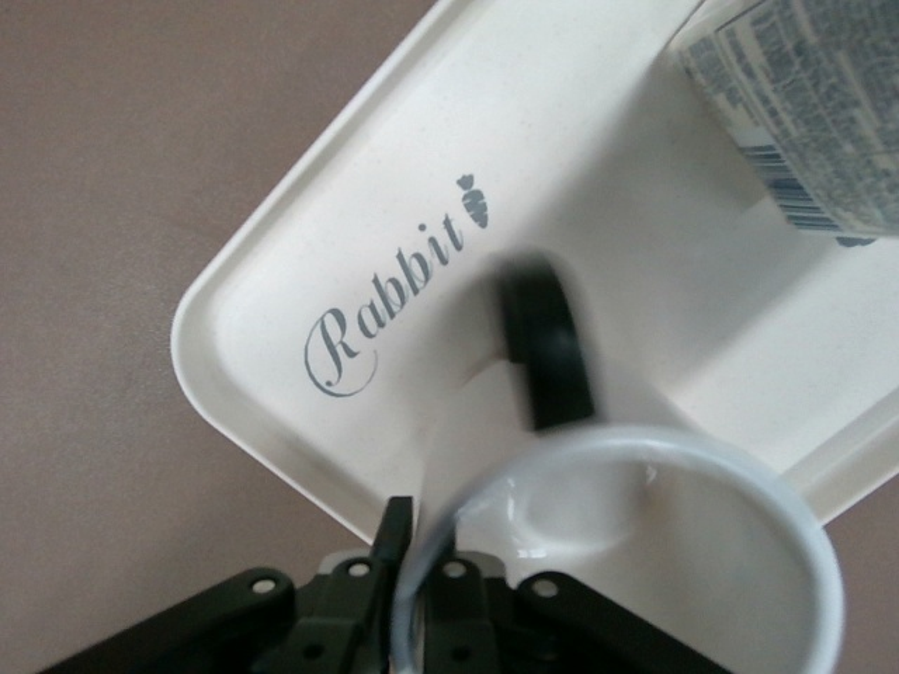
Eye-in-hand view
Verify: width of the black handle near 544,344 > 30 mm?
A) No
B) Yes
A)

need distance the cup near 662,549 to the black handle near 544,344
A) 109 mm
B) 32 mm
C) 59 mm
A)

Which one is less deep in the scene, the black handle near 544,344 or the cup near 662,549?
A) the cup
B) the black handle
B)

